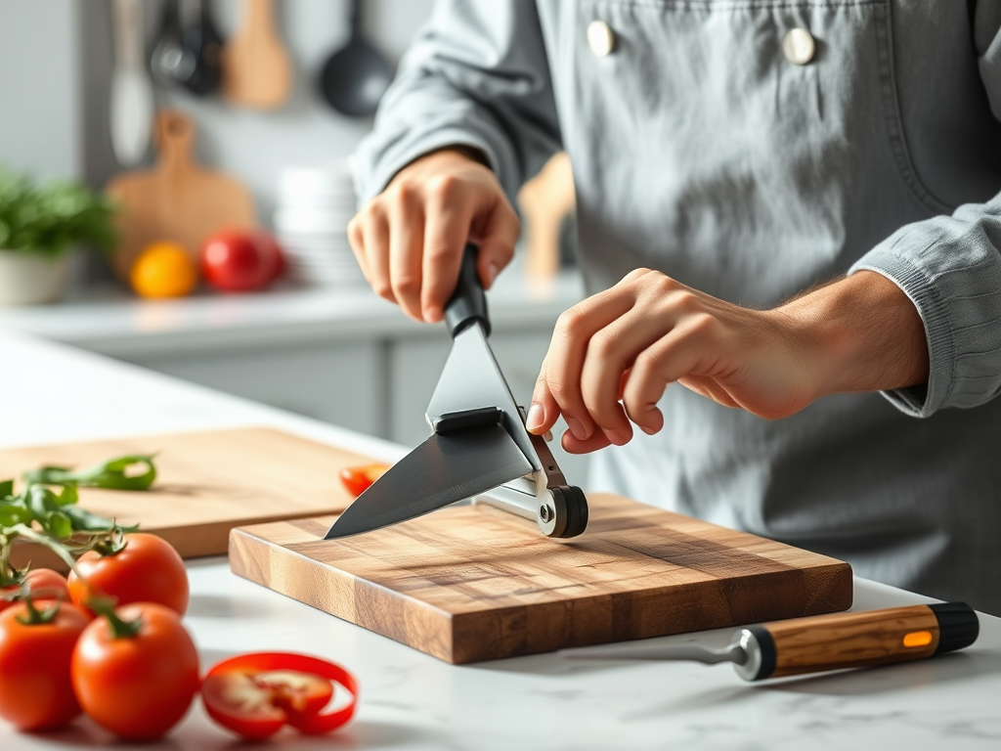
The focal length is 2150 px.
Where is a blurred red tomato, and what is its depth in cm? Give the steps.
Pixel: (241, 259)
Opposite edges: (199, 260), (283, 259)
Span in the image = √((283 - 199)² + (260 - 259)²) = 84 px
Actual span ≈ 9.4 cm
Distance = focal length · actual span / span in the image = 2150 · 9.4 / 84 = 240.6 cm
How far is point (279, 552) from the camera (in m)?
1.047
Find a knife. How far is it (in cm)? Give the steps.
Pixel: (826, 641)
Opposite edges: (561, 654), (979, 627)
Span in the image = √((979 - 561)² + (654 - 627)²) = 419 px
Actual span ≈ 17.9 cm
Distance = focal length · actual span / span in the image = 2150 · 17.9 / 419 = 91.8 cm
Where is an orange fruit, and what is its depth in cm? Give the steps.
Pixel: (163, 272)
Opposite edges: (129, 274), (197, 269)
Span in the image = √((197 - 129)² + (274 - 269)²) = 68 px
Actual span ≈ 7.5 cm
Distance = focal length · actual span / span in the image = 2150 · 7.5 / 68 = 237.1 cm
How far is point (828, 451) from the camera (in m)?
1.303
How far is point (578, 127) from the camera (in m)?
1.395
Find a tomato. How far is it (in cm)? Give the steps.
Pixel: (276, 694)
Opposite edges: (201, 692), (356, 694)
Span in the image = √((356 - 201)² + (694 - 692)²) = 155 px
Actual span ≈ 6.2 cm
Distance = focal length · actual span / span in the image = 2150 · 6.2 / 155 = 86.0 cm
